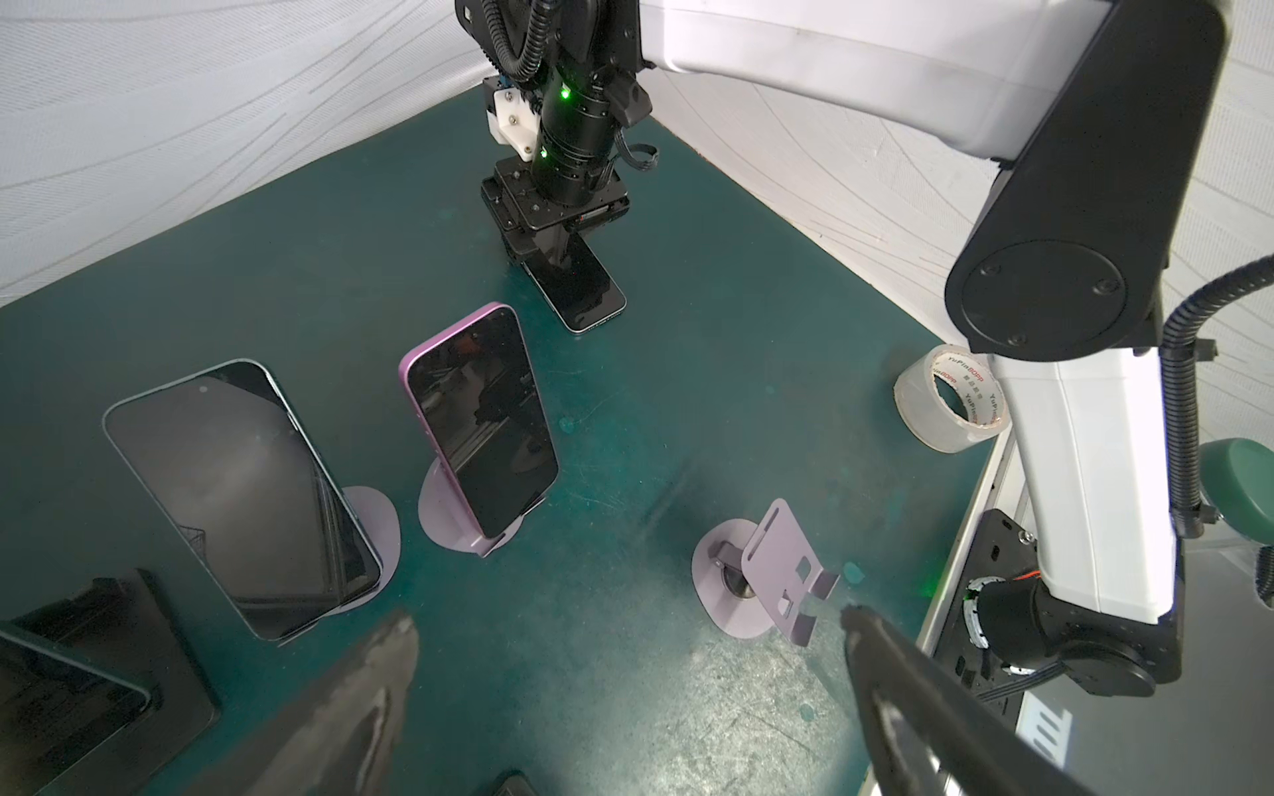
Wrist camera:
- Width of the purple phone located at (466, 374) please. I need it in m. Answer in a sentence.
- Edge to edge, the purple phone located at (466, 374) spans 0.07 m.
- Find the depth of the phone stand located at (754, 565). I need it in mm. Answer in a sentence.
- From the lens, the phone stand located at (754, 565) is about 291 mm away.
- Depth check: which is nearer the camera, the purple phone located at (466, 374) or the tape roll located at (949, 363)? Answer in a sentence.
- The purple phone located at (466, 374) and the tape roll located at (949, 363) differ in depth, and the closer of them is the purple phone.
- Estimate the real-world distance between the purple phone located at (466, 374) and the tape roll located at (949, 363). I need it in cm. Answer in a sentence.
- A straight line from the purple phone located at (466, 374) to the tape roll located at (949, 363) would be 49 cm long.
